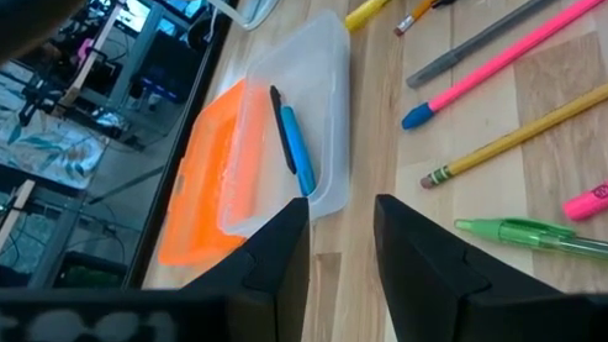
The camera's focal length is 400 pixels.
[request] How far should you strafe to line up with the blue pen at (296, 141)?
[reply] Left 23 mm
[request] How far should you strafe to line up with the black pen at (274, 90)?
[reply] Left 51 mm
[request] How far should you strafe to line up with the green pen at (529, 233)?
[reply] Right 99 mm
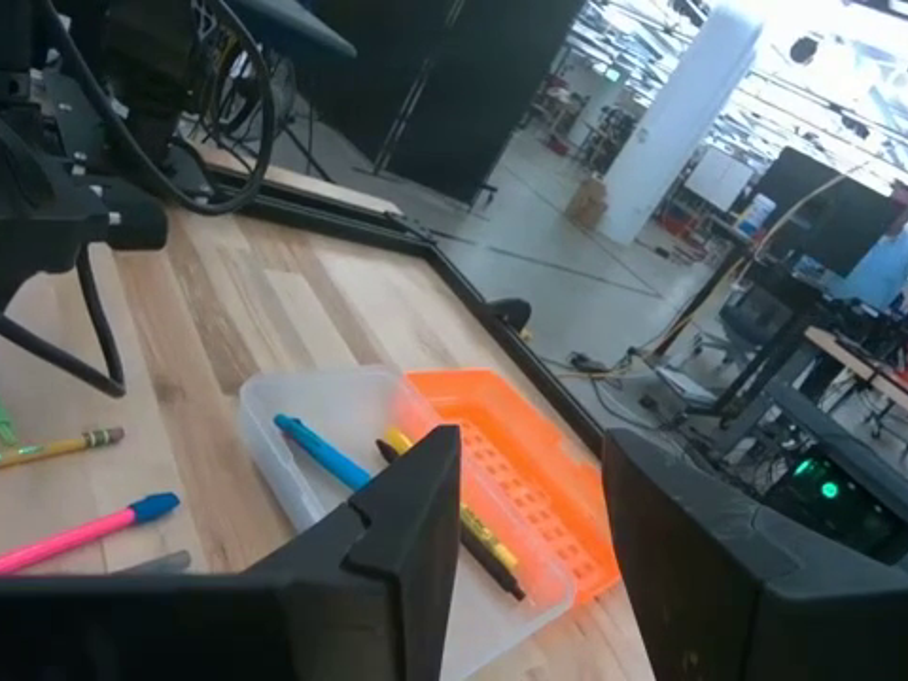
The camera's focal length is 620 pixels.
[request] How far should you strafe to line up with the yellow highlighter at (392, 436)?
[reply] Left 73 mm
[request] How far should you strafe to line up with the box at (354, 400)?
[reply] Left 100 mm
[request] How far should you strafe to line up with the blue pen at (337, 464)?
[reply] Left 99 mm
